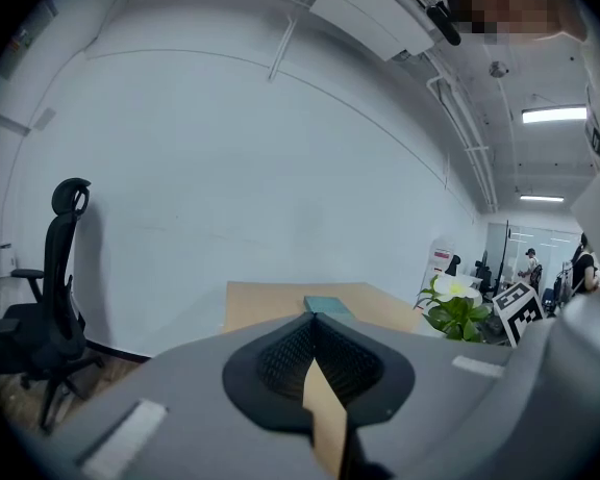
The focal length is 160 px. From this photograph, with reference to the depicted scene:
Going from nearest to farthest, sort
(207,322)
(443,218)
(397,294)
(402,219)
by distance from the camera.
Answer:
(207,322) < (402,219) < (397,294) < (443,218)

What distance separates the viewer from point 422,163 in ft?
4.574

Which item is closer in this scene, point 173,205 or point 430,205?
point 173,205

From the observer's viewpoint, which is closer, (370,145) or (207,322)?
(207,322)

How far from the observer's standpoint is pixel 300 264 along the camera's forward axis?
97.7 cm

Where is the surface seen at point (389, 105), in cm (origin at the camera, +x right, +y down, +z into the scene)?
(84.1, -131.2, 111.6)

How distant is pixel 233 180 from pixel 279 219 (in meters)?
0.325

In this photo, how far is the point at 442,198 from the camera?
1672 mm

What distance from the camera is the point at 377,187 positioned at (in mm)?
1149

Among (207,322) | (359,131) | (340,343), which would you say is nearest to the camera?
(340,343)

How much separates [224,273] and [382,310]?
0.855 m

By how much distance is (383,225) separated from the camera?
1.225 metres

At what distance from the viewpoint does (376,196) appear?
115.3 cm

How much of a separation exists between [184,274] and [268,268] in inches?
18.13

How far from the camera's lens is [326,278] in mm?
1062

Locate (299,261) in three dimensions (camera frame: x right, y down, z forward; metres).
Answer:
(-0.004, 0.136, 0.971)

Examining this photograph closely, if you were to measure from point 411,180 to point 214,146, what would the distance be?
1.707m

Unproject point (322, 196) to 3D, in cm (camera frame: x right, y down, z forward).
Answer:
(14.1, -27.9, 97.4)

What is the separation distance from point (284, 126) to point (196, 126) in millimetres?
495

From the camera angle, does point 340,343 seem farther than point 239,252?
No

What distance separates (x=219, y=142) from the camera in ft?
2.332

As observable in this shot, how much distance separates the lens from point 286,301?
0.689 metres

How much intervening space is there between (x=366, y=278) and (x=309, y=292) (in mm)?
618
